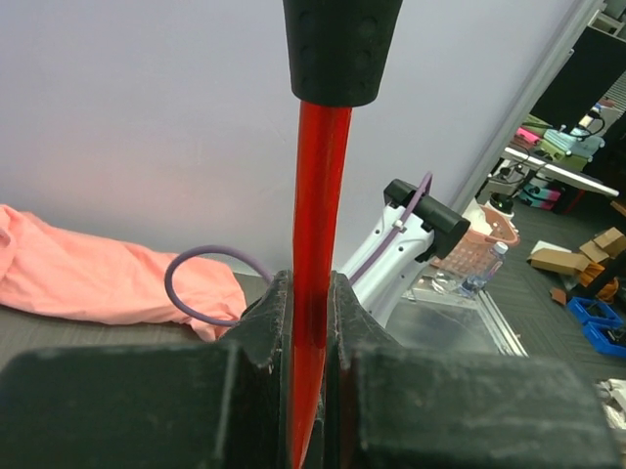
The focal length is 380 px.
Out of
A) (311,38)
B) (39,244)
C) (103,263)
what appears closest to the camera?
(311,38)

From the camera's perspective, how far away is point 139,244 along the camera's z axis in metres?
0.877

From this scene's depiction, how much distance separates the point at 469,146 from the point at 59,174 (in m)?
0.853

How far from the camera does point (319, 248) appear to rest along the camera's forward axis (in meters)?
0.111

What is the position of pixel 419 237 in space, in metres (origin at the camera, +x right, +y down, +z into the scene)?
(0.117, 0.002, 0.426)

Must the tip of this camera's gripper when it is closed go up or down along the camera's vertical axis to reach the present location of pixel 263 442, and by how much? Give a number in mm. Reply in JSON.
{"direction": "down", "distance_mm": 19}

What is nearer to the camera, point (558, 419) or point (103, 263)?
point (558, 419)

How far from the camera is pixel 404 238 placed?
1.416ft

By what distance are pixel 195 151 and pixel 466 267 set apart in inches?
32.03

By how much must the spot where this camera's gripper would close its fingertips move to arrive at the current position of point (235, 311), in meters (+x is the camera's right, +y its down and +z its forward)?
(-0.144, 0.124, 0.570)

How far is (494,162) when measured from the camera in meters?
0.852

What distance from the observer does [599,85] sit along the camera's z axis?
3.286ft

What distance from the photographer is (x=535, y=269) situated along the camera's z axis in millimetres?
3658

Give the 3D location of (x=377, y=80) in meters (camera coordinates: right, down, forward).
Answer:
(0.014, -0.034, 0.083)

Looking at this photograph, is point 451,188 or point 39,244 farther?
point 451,188

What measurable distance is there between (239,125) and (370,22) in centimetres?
70.8

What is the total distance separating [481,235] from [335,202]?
1052mm

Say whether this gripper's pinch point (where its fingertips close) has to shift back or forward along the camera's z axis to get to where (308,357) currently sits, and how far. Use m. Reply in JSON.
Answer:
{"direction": "back", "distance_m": 0.022}

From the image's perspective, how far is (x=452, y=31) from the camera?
686 mm

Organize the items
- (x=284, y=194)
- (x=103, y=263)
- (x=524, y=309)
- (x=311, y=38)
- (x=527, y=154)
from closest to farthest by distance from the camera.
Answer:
(x=311, y=38) → (x=103, y=263) → (x=284, y=194) → (x=527, y=154) → (x=524, y=309)

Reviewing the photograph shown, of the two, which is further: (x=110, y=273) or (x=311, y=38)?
(x=110, y=273)

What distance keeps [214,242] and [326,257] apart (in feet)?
2.689

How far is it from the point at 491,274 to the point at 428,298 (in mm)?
219

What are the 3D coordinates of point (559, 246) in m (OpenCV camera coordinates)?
(2.747, 0.119, 4.229)

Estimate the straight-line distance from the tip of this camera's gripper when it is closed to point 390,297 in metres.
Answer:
0.408

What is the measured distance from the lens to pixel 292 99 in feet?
2.364

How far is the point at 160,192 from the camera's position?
2.646ft
